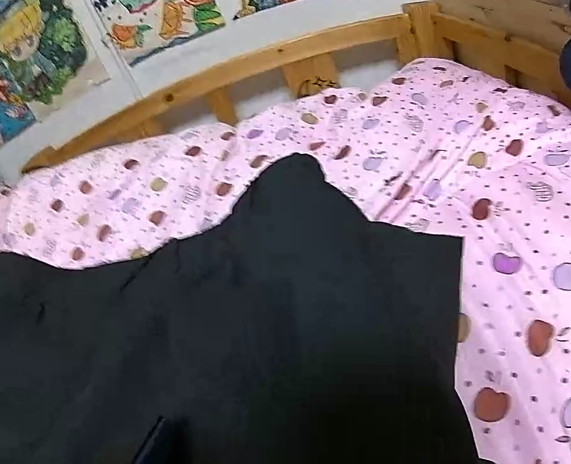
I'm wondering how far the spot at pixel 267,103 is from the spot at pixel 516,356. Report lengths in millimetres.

About 891 mm.

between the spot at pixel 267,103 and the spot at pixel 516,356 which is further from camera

The spot at pixel 267,103.

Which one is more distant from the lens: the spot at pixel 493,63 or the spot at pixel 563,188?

The spot at pixel 493,63.

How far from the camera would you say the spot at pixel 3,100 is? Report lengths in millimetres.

About 854 mm.

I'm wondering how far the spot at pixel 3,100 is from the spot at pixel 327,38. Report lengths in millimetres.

About 883 mm.

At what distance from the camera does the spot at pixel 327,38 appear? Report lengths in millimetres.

About 818 mm.

